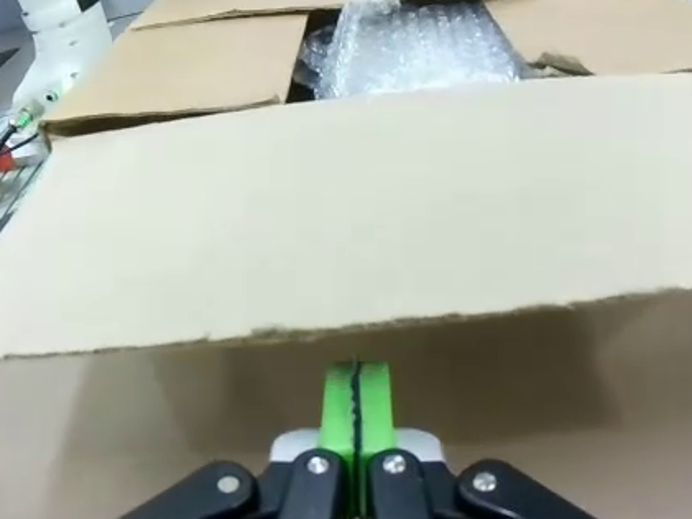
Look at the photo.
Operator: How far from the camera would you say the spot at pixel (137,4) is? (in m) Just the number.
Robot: 3.632
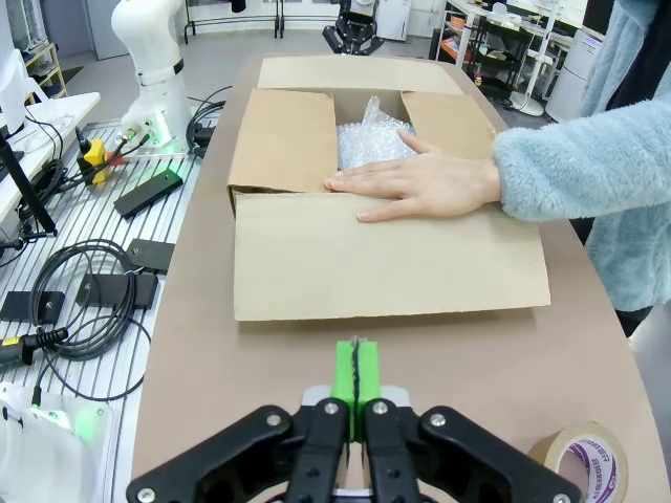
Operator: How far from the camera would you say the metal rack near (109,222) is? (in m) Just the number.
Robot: 0.668
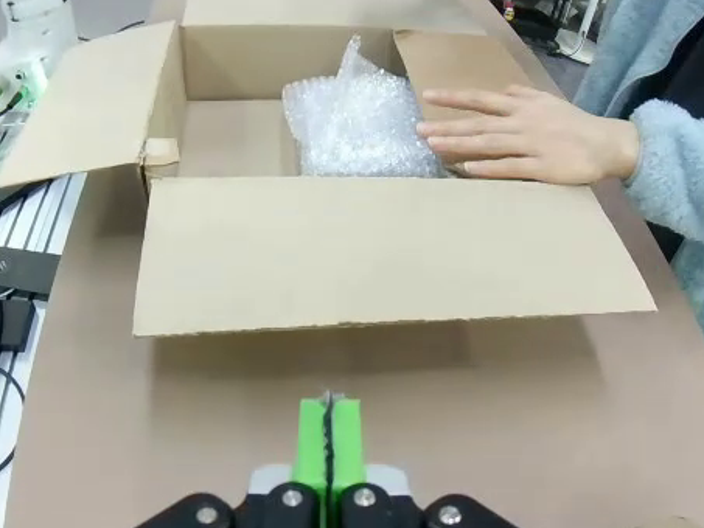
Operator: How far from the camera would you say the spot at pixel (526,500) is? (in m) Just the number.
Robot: 0.349
